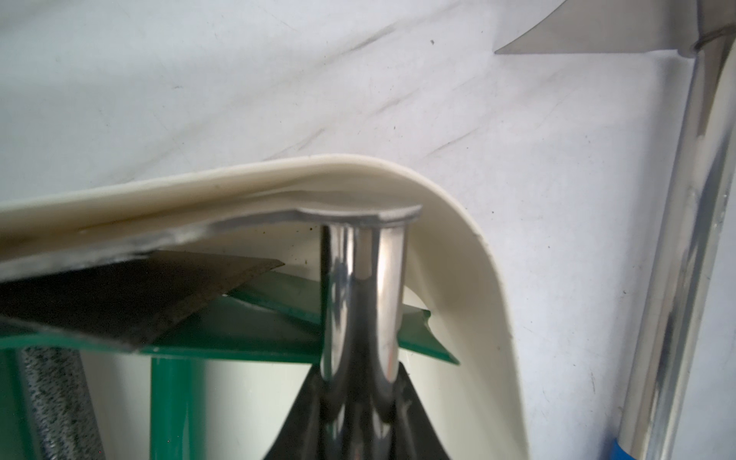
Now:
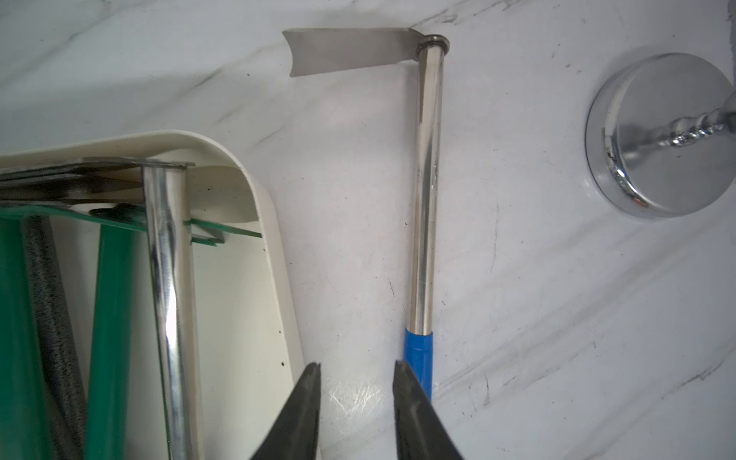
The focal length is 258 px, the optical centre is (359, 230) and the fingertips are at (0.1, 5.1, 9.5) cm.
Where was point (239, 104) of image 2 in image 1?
[413, 85]
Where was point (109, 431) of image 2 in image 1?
out of view
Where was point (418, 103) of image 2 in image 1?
[696, 109]
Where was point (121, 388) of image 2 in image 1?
out of view
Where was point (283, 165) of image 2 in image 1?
[468, 189]
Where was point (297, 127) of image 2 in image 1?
[493, 133]
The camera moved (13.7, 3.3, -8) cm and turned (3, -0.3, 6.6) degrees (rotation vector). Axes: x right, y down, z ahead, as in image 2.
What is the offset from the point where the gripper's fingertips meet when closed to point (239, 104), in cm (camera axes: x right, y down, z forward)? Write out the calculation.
Match in image 1: (413, 85)
Lens distortion: small
With the camera's turn undone = (413, 85) rotated by (-3, 0.3, -6.6) degrees = (397, 97)
Shift in x = 397 - 239 = 158 px
Pixels from centre = 397 - 359 = 38 px
Depth = (focal length * move right - pixels from centre * move ahead) / shift = (258 * 13.7 - 38 * (-8)) / 158 = (3534.6 - (-304)) / 158 = 3838.6 / 158 = 24.3 cm
Right of the camera ~ -11.3 cm
Down from the camera ~ -11.0 cm
Offset = (right, down, depth) - fingertips = (-11.3, -11.0, 24.3) - (0.1, 5.1, 9.5) = (-11.4, -16.1, 14.8) cm
Between the fingers? no
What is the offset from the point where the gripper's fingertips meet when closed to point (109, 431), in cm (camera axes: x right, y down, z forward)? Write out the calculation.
Match in image 1: out of view, so can't triangulate
Estimated depth ~ 18.6 cm
Right of the camera ~ -18.1 cm
Down from the camera ~ 13.6 cm
Offset = (right, down, depth) - fingertips = (-18.1, 13.6, 18.6) - (0.1, 5.1, 9.5) = (-18.2, 8.5, 9.1) cm
Between the fingers? no
